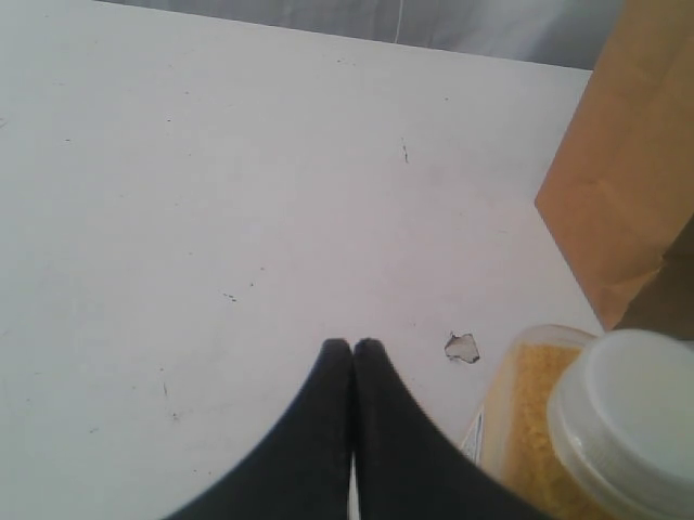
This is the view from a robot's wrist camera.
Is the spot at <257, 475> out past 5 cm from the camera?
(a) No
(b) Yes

(b)

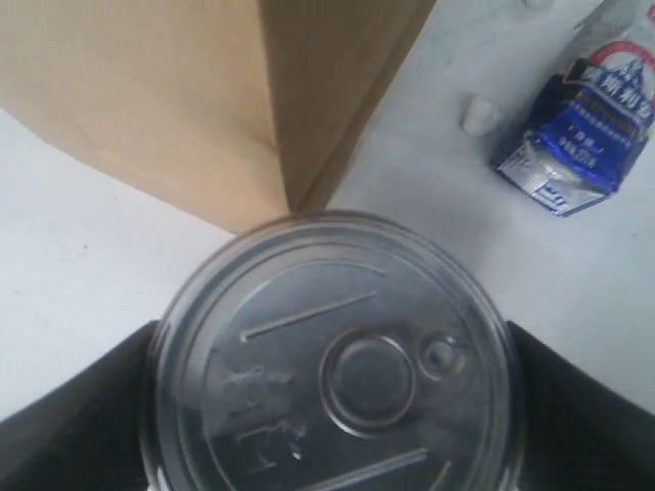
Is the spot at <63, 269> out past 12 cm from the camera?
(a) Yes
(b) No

(a)

